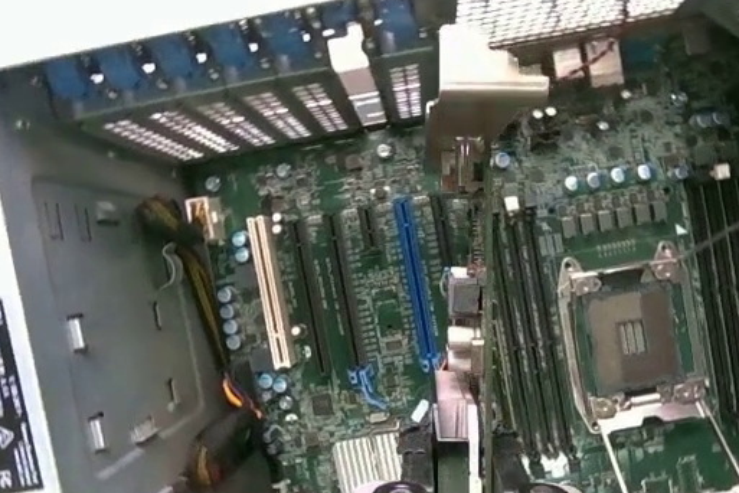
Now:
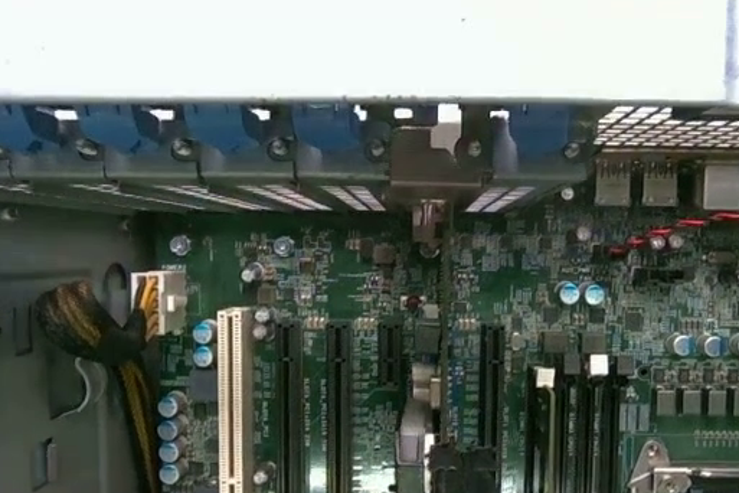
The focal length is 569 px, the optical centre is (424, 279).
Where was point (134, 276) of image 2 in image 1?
[188, 202]
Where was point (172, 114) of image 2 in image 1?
[205, 56]
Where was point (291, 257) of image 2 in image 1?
[290, 177]
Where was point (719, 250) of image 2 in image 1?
[587, 114]
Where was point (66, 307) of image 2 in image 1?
[156, 207]
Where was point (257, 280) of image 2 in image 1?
[269, 195]
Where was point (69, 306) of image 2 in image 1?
[157, 206]
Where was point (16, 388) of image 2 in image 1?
[133, 262]
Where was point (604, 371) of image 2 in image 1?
[516, 206]
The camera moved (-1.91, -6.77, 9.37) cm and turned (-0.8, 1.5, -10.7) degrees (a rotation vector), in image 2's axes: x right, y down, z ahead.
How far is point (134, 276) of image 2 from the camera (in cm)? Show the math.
Same point in image 1: (188, 202)
Lens distortion: small
Without the rotation = (188, 202) rotated by (0.8, -1.5, 10.7) degrees = (189, 149)
Shift in y = 149 − 276 = -127 px
Pixels from centre = 149 − 279 = -130 px
Depth = (focal length × move down − pixels from centre × move ahead) / shift = (569 × (-6.77) − (-130) × 9.37) / (-127) = (-3852.13 − (-1218.1)) / (-127) = -2634.03 / (-127) = 20.7 cm
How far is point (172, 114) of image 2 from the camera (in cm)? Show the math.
Same point in image 1: (205, 56)
Lens distortion: small
Without the rotation = (205, 56) rotated by (0.8, -1.5, 10.7) degrees = (233, 6)
Shift in y = 6 − 114 = -108 px
Pixels from centre = 6 − 279 = -273 px
Depth = (focal length × move down − pixels from centre × move ahead) / shift = (569 × (-6.77) − (-273) × 9.37) / (-108) = (-3852.13 − (-2558.01)) / (-108) = -1294.12 / (-108) = 12.0 cm
